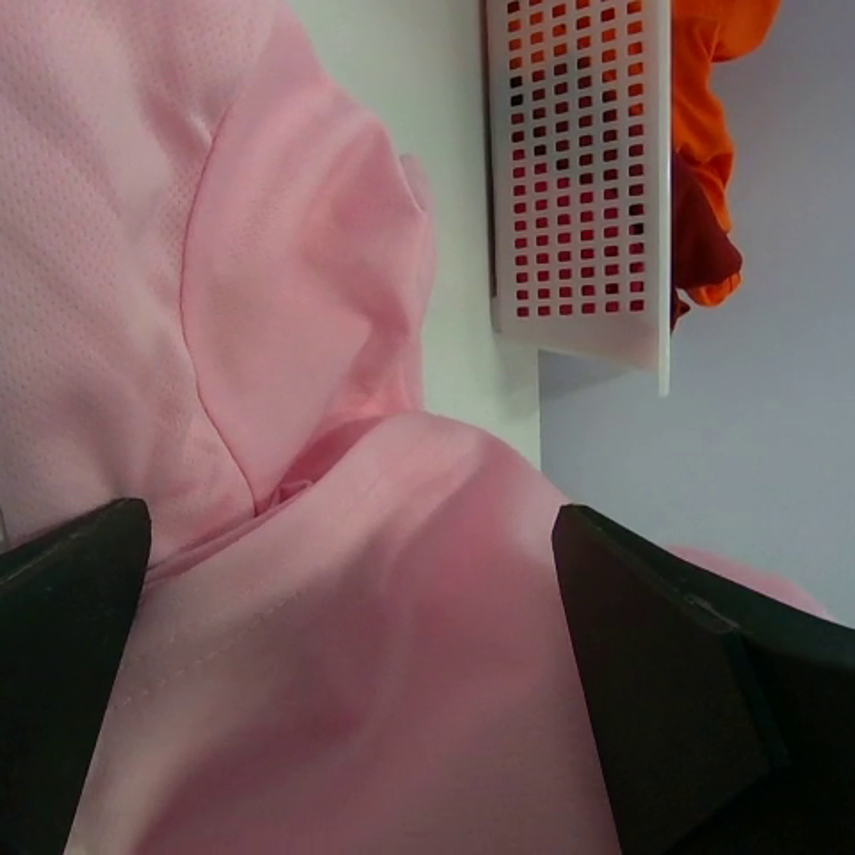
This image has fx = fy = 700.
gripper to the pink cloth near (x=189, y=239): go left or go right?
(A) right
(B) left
B
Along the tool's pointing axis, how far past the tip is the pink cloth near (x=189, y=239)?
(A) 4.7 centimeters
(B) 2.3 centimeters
A
